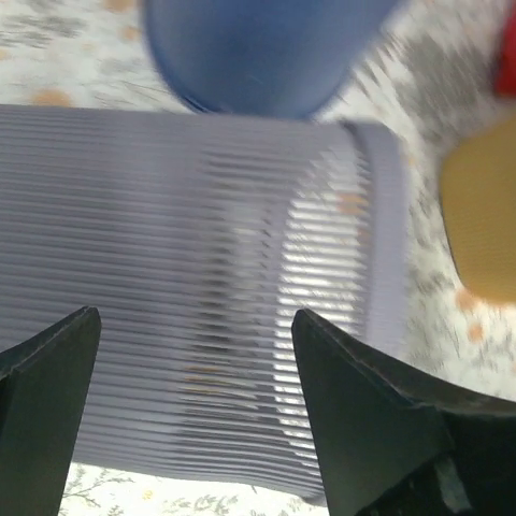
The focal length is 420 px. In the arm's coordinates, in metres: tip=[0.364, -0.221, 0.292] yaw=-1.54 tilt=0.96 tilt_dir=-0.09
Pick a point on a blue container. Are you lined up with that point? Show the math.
Blue container: pixel (264, 58)
Spot straight below the gripper: (152, 302)
Error right in the picture ≈ 0.082 m
Error up in the picture ≈ 0.197 m
Picture right, in the arm's axes = (cos(yaw), sin(yaw)) = (cos(-1.54), sin(-1.54)) = (0.031, -1.000)
Picture up, in the arm's axes = (-sin(yaw), cos(yaw)) = (1.000, 0.031)
Move = error right · picture right + error up · picture up = 0.082 · (0.031, -1.000) + 0.197 · (1.000, 0.031) = (0.200, -0.076) m
New position = tip + move = (0.364, -0.221) + (0.200, -0.076) = (0.564, -0.297) m
Length of the move = √(0.200² + (-0.076)²) = 0.214 m
Lined up (within 0.02 m)? 0.214 ≥ 0.02, so no
